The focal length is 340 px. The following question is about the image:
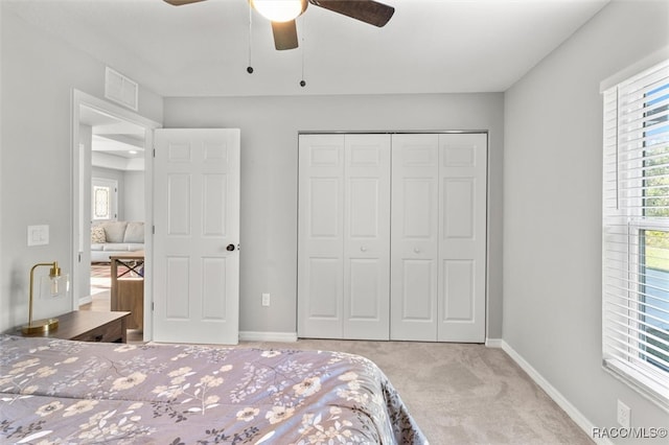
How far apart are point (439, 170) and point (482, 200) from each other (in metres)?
0.49

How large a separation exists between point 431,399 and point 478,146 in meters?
2.25

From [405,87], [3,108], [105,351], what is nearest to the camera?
[105,351]

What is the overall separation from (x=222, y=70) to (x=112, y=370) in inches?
91.2

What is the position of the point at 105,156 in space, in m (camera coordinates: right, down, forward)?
(-5.15, -1.49, 7.57)

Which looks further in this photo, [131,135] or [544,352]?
[131,135]

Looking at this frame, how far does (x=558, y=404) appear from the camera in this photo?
222cm

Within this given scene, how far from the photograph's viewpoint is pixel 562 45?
2.23 meters

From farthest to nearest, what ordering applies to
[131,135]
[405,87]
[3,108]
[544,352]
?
[131,135] > [405,87] > [544,352] > [3,108]

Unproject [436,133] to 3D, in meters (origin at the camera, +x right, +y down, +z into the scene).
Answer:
(0.98, -0.86, 3.23)

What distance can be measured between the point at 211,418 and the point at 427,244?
8.59 ft

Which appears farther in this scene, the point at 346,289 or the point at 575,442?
the point at 346,289

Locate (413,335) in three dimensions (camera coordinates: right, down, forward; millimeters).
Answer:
(768, 1104, 3281)

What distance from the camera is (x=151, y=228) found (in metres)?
3.23

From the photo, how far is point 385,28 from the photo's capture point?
2.07 m

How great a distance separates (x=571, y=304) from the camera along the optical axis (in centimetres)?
215

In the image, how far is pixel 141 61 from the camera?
256 centimetres

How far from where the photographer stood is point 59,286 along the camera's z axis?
193cm

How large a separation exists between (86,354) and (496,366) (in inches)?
111

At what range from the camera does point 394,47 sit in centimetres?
232

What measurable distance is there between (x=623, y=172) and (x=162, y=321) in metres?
3.67

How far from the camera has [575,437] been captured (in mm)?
1915

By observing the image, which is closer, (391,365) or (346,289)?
(391,365)
